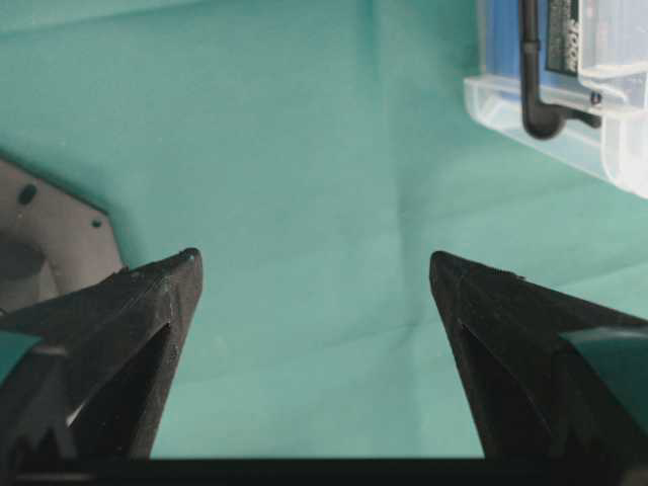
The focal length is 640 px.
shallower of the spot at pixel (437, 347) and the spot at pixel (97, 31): spot at pixel (97, 31)
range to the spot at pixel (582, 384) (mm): 90
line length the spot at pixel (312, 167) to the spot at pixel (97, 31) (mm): 149
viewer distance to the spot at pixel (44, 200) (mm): 364
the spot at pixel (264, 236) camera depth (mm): 423
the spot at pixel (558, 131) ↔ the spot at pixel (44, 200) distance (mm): 280
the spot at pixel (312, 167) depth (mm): 415
